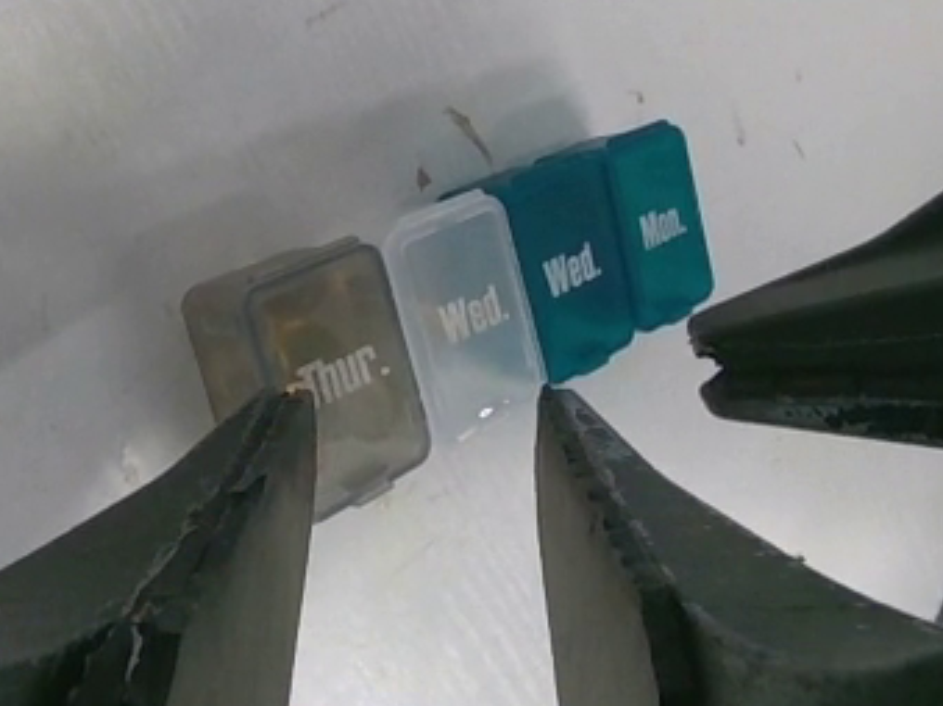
(1) How far is the teal-blue box at pixel [560, 198] beyond where the jaws currently end, along the gripper axis?
Solution: 6.0 cm
(2) How far should I advance the hand so its fingertips are level with the pill box at pixel [304, 318]?
Solution: 1.9 cm
(3) Should the TCP slide left or right to align with the pill box at pixel [304, 318]?
Solution: left
